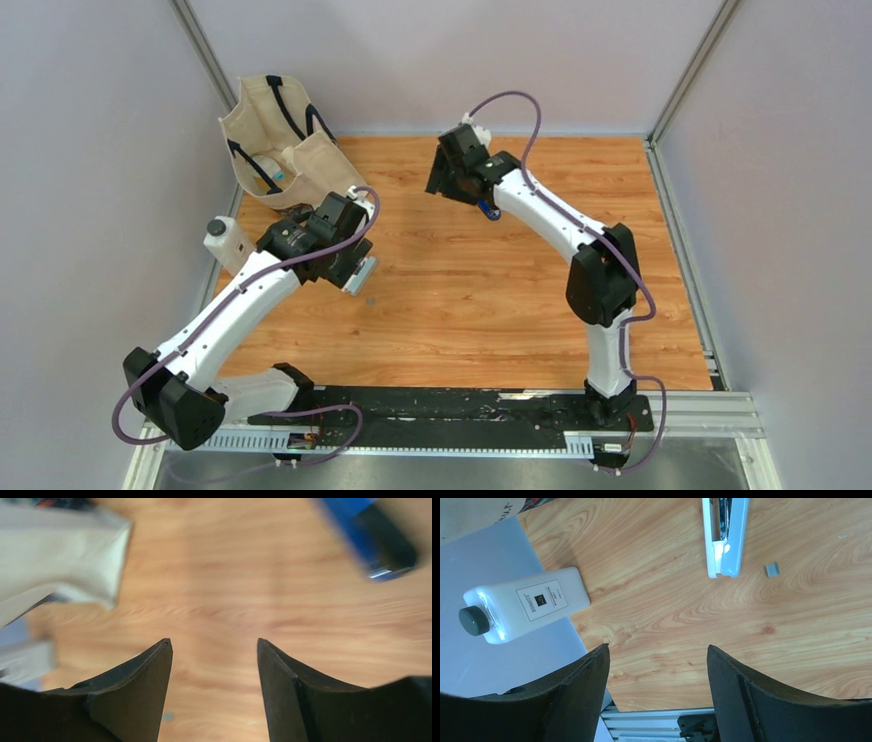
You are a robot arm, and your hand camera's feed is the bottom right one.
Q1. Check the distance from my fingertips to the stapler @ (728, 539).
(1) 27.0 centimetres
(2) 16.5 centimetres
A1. 2

